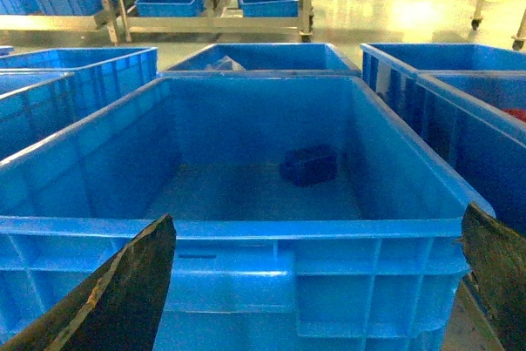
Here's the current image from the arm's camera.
| the blue bin seen at (261, 233) alignment move from the gripper axis | 2cm left / 5cm down |
